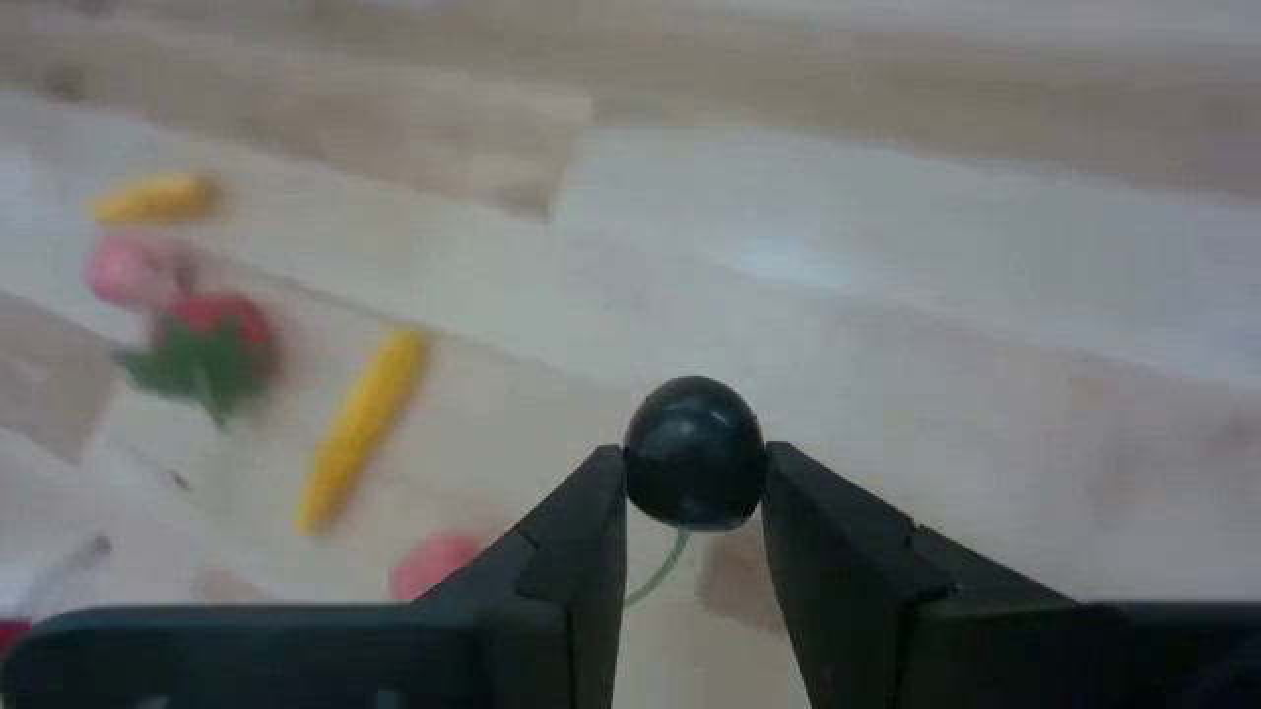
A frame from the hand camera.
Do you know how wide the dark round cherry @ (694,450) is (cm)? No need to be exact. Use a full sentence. The dark round cherry @ (694,450) measures 2 centimetres across.
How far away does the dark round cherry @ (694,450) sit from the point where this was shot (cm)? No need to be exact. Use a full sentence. From the lens, the dark round cherry @ (694,450) is about 10 centimetres away.
